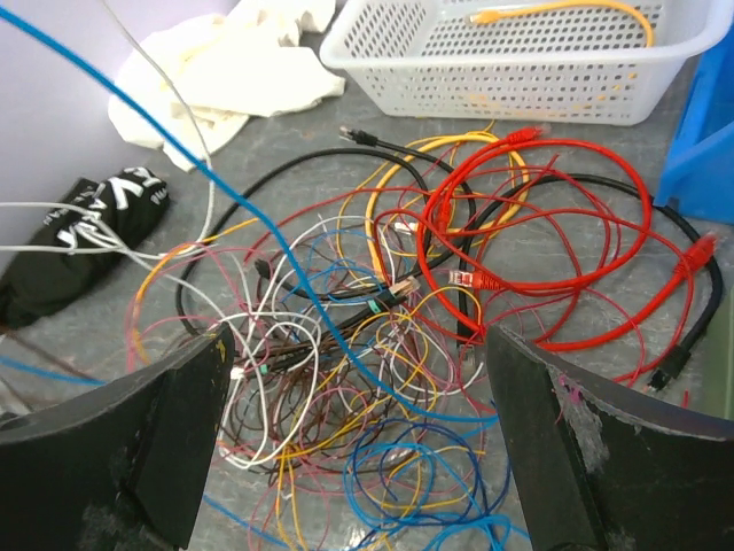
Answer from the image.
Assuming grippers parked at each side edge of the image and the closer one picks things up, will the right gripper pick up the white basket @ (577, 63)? yes
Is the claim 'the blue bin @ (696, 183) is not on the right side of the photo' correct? no
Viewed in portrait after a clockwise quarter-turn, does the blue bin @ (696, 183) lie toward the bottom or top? bottom
